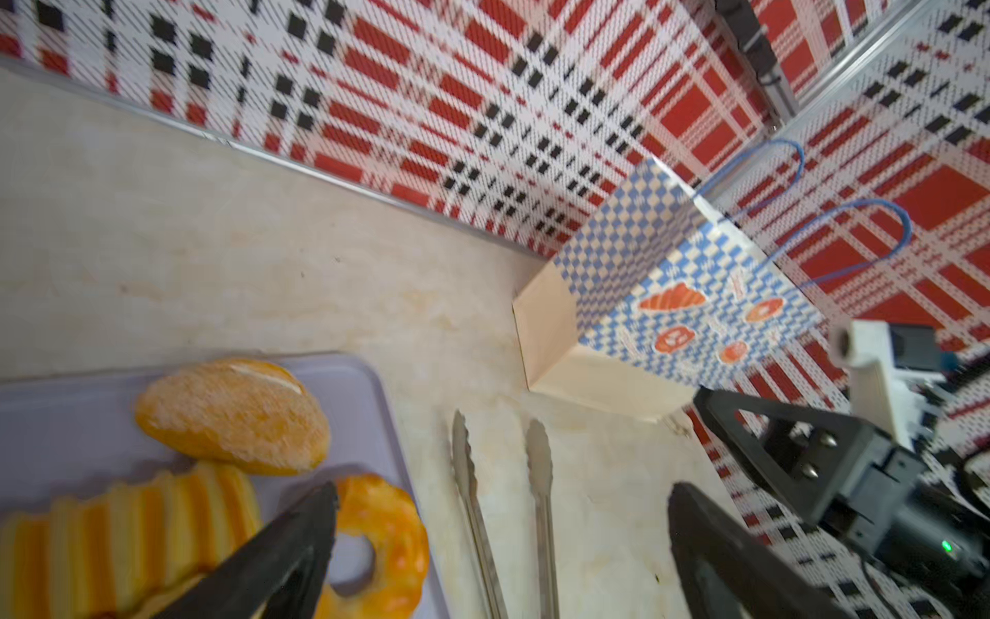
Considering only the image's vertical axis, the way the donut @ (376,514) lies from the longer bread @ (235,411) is down.
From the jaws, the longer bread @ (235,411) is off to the left as seen in the photo.
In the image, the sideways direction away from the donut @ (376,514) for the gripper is right.
